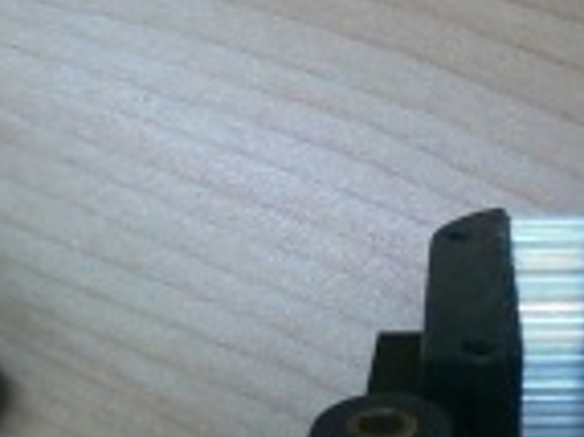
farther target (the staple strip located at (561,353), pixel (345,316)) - pixel (345,316)
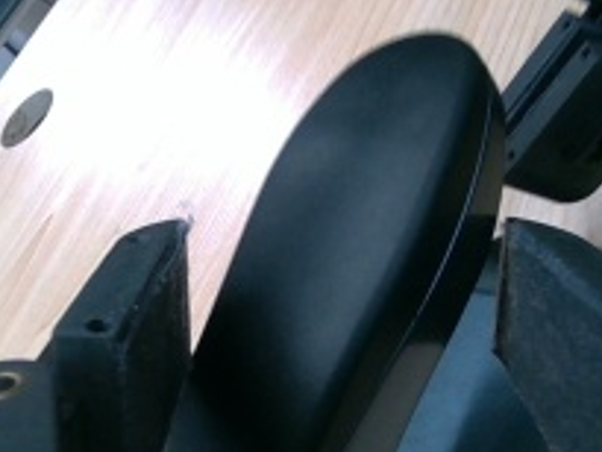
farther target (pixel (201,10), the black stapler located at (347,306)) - pixel (201,10)
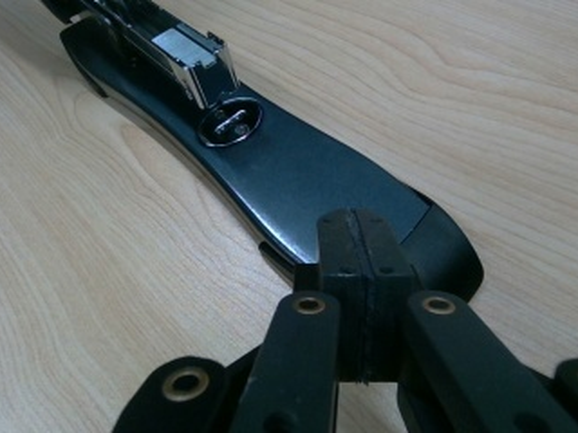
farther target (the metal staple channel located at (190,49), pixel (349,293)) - the metal staple channel located at (190,49)
